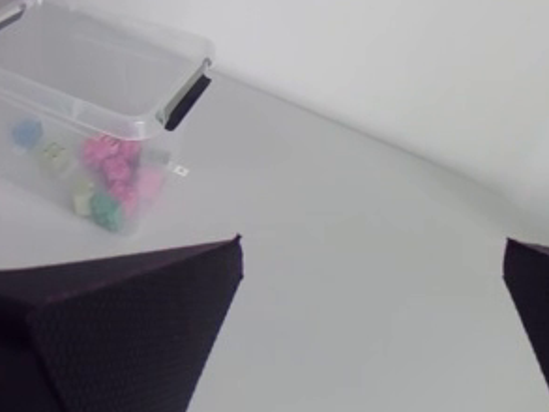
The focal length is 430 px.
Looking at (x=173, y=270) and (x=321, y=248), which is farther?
(x=321, y=248)

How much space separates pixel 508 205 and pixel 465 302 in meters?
0.27

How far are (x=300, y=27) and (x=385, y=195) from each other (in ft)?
1.02

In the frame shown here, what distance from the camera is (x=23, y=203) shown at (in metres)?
0.45

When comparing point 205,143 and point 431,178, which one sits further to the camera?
point 431,178

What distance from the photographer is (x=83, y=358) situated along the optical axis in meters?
0.06

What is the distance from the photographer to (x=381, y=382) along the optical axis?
0.40 m

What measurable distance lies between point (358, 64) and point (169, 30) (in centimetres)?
34.2

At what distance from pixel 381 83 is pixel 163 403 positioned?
67.1 centimetres

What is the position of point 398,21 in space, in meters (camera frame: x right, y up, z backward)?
(0.185, 0.286, -0.596)

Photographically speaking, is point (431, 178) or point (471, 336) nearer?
point (471, 336)

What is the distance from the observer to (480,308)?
48.7 centimetres

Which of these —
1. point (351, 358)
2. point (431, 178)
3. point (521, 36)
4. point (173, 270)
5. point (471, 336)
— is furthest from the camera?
point (431, 178)

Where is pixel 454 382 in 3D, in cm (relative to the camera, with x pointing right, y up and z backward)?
(18.0, -19.9, -40.5)

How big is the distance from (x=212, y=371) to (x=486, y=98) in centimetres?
57.3

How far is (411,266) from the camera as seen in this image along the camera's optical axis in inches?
20.51

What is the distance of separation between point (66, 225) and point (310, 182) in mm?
334

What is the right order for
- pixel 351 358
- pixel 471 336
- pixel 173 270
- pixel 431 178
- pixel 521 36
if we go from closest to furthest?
pixel 173 270
pixel 351 358
pixel 471 336
pixel 521 36
pixel 431 178

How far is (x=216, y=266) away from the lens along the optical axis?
97 millimetres

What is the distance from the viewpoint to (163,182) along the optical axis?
20.77 inches

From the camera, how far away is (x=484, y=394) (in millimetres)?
397

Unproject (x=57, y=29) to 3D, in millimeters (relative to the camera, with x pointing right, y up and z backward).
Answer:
(-300, 212, -477)

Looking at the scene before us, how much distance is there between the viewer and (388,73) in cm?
65.5
